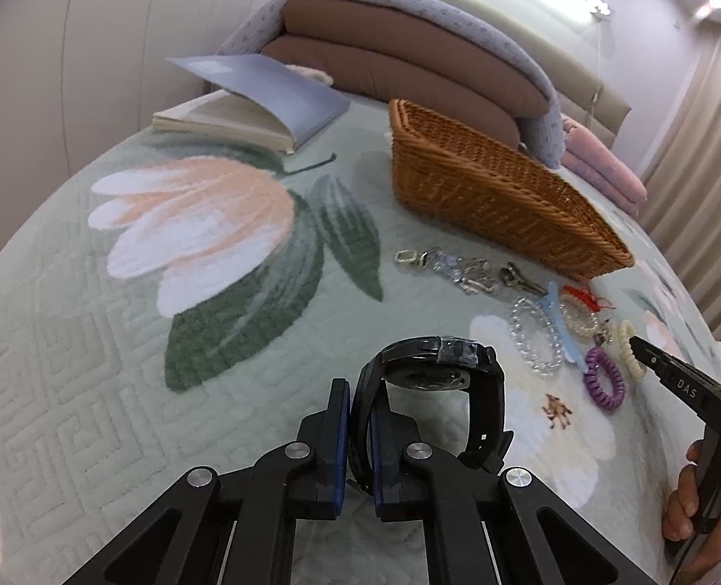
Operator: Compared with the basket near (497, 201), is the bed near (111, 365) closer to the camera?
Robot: Yes.
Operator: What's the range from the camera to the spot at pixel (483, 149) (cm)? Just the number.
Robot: 34.7
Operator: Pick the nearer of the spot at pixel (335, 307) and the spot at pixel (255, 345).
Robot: spot at pixel (255, 345)
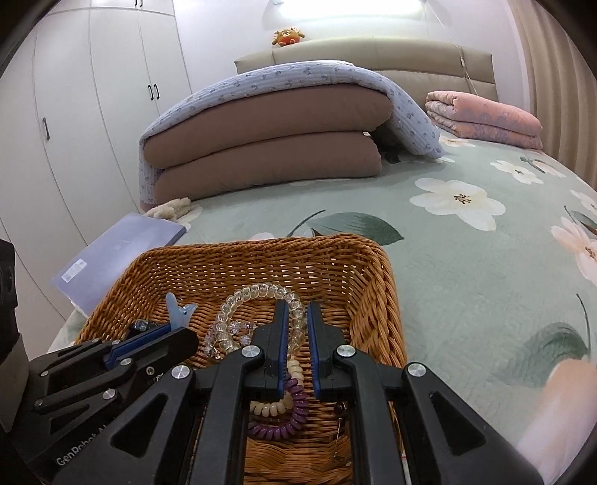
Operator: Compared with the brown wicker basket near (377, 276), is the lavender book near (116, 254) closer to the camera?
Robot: No.
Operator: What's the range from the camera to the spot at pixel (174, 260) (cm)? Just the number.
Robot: 23.9
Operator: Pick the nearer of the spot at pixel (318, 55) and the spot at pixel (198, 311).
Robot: spot at pixel (198, 311)
